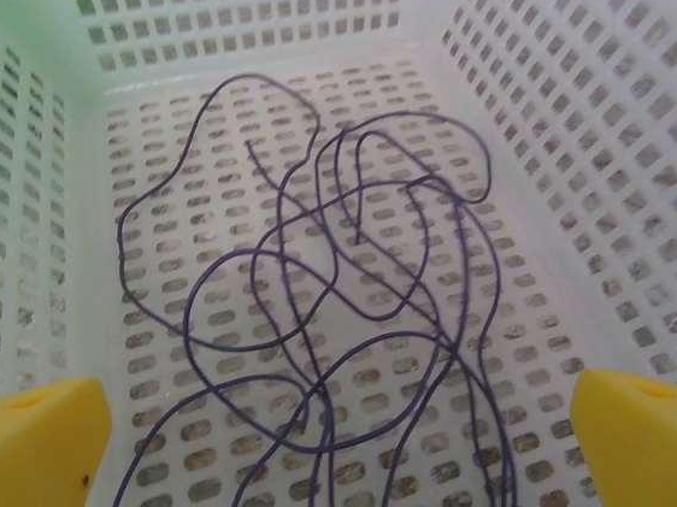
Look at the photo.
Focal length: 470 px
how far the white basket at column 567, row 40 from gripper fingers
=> 0.173 m
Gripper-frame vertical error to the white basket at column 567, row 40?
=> 0.056 m up
